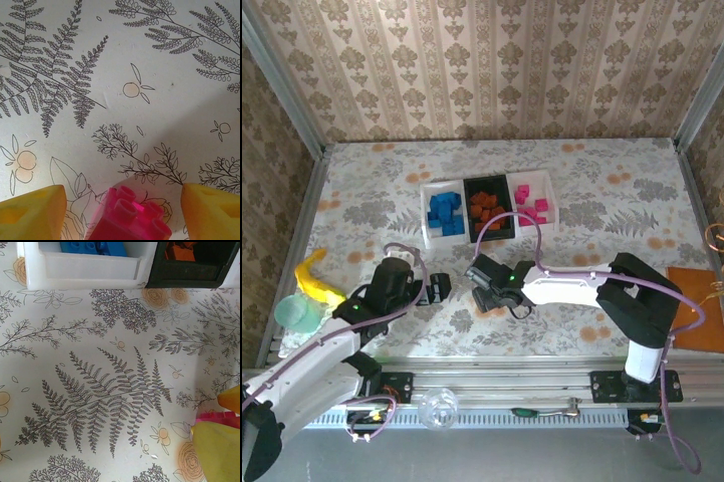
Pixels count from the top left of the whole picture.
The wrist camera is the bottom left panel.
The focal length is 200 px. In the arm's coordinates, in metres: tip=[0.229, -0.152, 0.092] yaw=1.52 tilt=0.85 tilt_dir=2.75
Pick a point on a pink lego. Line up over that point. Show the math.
Pink lego: at (220, 416)
Spot straight below the gripper: (62, 432)
Error right in the image ≈ 0.152 m
Error up in the image ≈ 0.013 m
Image right, in the arm's axes = (cos(yaw), sin(yaw)) = (cos(1.52), sin(1.52)) = (0.051, 0.999)
Image up, in the arm's axes = (-sin(yaw), cos(yaw)) = (-0.999, 0.051)
Move = error right × image right + error up × image up = 0.152 × (0.051, 0.999) + 0.013 × (-0.999, 0.051) = (-0.005, 0.153) m
Goal = tip + move = (0.229, -0.152) + (-0.005, 0.153) = (0.224, 0.001) m
Distance to move = √((-0.005)² + 0.153²) = 0.153 m
Lined up before the move (within 0.02 m)? 0.153 ≥ 0.02, so no
